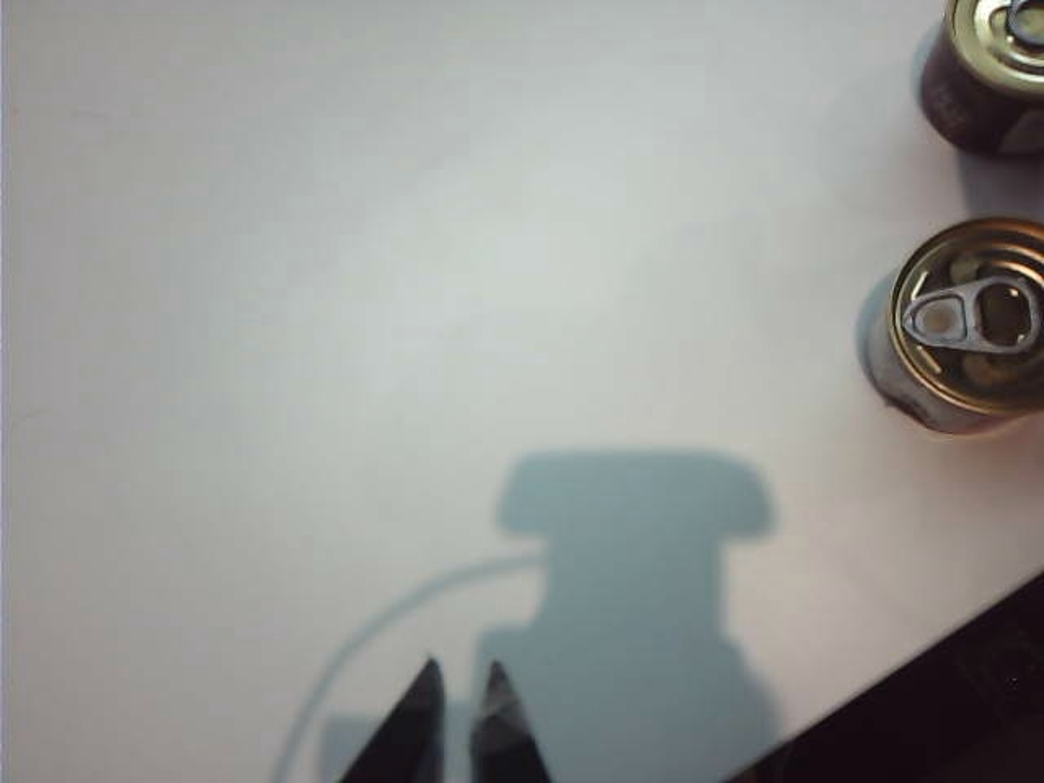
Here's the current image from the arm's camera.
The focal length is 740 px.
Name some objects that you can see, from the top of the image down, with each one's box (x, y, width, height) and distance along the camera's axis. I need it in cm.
small metal can: [922, 0, 122, 155], 20.8 cm
small metal can: [866, 219, 178, 213], 19.5 cm

